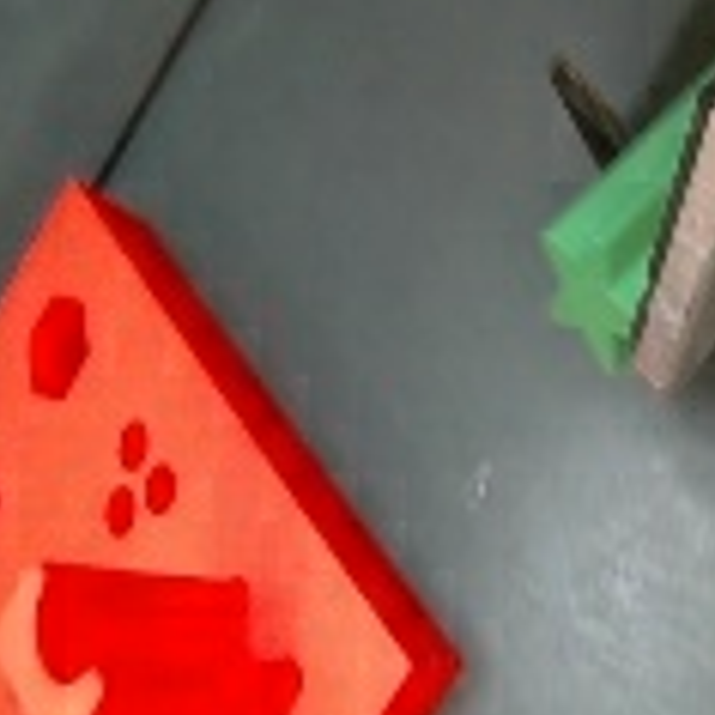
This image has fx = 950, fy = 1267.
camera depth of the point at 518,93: 0.39 m
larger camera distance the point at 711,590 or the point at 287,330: the point at 287,330
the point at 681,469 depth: 0.34 m
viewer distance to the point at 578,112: 0.31 m
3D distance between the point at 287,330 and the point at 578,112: 0.16 m
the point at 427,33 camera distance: 0.41 m
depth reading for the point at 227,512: 0.36 m
